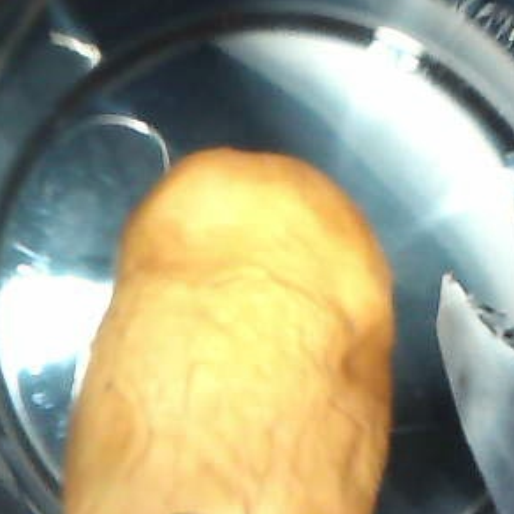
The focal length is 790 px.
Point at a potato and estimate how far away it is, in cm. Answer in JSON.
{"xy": [231, 414], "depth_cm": 10.8}
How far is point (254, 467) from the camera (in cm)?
10.5
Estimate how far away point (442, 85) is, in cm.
20.8
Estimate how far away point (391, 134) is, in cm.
20.9
